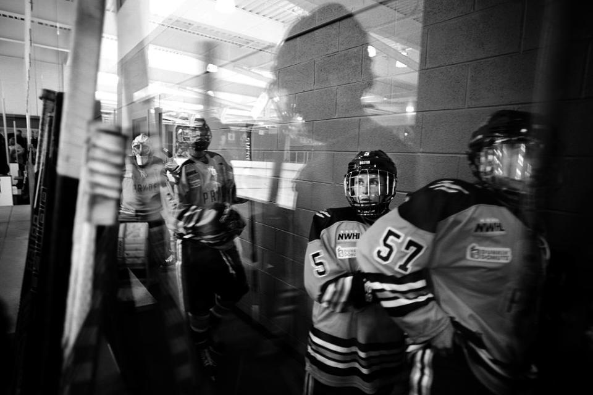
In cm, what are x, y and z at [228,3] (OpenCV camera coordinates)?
(-39, -110, 178)

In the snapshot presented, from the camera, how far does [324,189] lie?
1814 mm

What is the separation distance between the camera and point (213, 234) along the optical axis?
6.05 ft

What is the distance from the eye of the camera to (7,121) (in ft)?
4.33

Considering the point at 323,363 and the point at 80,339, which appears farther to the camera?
the point at 323,363

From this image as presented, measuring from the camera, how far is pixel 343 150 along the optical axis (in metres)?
1.70

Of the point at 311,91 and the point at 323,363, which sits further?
the point at 311,91

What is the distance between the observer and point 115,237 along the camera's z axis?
381mm

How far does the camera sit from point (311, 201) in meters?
1.91

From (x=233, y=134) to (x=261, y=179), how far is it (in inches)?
14.0

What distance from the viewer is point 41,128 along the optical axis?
428 mm

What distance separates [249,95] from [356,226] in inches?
50.7

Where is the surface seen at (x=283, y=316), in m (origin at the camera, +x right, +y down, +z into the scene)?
(-0.09, 0.81, 2.14)

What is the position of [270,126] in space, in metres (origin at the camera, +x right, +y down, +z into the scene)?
(-0.17, -0.48, 2.10)

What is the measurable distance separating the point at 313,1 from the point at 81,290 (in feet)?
6.23

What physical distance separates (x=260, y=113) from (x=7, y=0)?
1.43 m

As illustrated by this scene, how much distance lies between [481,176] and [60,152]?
901 mm

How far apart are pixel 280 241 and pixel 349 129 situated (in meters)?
0.89

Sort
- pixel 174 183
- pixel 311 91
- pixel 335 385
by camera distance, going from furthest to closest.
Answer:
pixel 311 91 → pixel 174 183 → pixel 335 385

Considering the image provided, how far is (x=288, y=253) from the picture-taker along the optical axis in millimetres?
2094

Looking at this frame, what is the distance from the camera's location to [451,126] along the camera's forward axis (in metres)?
1.25

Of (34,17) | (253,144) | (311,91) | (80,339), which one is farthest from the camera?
(253,144)
